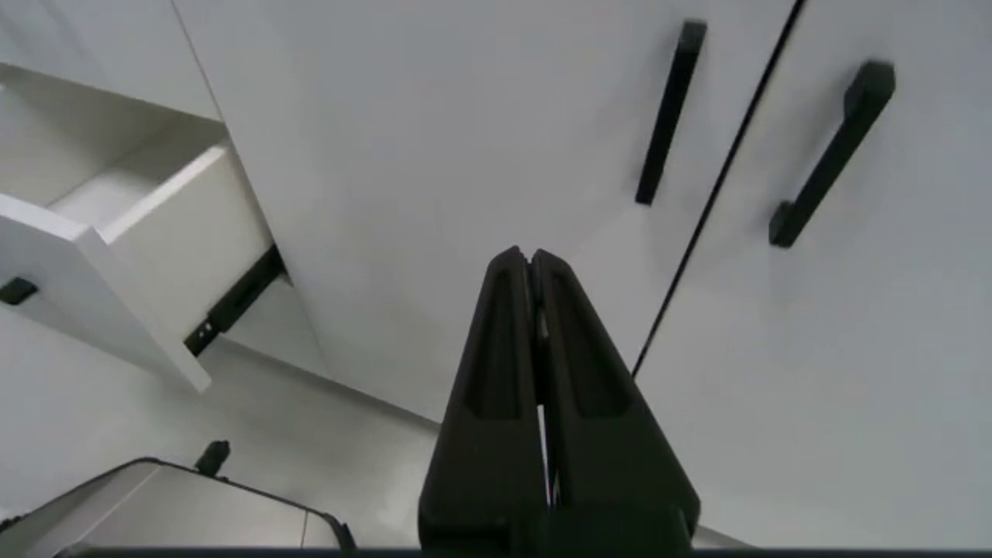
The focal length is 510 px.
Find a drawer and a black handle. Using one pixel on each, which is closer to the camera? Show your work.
Drawer: pixel (135, 239), depth ~ 41.9 cm
Black handle: pixel (873, 86), depth ~ 23.3 cm
Compare the depths: 23.3 < 41.9
Answer: black handle
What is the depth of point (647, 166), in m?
0.305
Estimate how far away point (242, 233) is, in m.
0.530
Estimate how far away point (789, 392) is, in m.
0.434
